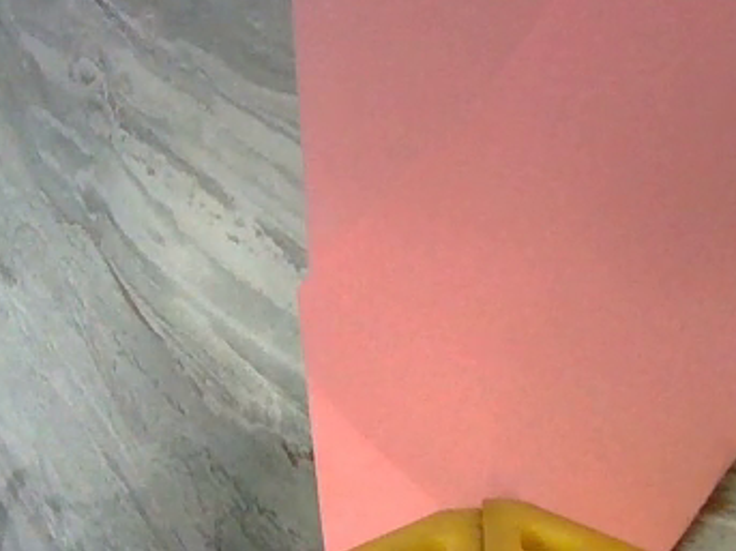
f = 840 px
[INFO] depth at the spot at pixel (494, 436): 90 millimetres
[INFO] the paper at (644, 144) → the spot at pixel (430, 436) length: 48 millimetres
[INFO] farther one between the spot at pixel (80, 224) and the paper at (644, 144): the spot at pixel (80, 224)
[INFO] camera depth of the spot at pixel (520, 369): 84 millimetres
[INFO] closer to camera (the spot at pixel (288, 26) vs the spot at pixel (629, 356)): the spot at pixel (629, 356)
